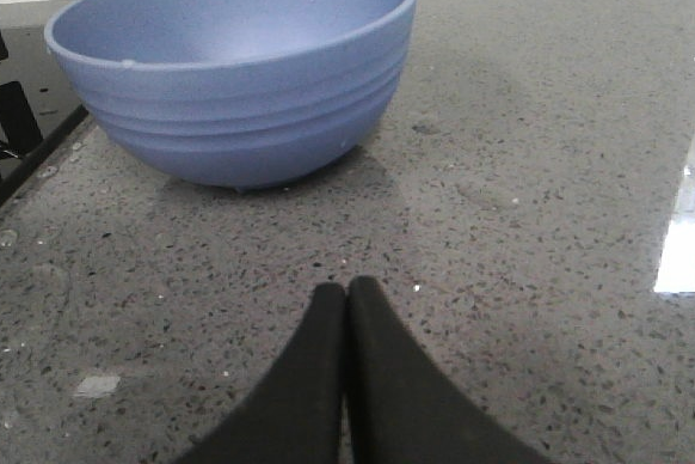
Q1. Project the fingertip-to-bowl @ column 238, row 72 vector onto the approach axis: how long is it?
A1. Around 0.079 m forward.

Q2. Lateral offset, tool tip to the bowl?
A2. Something like 0.034 m to the left.

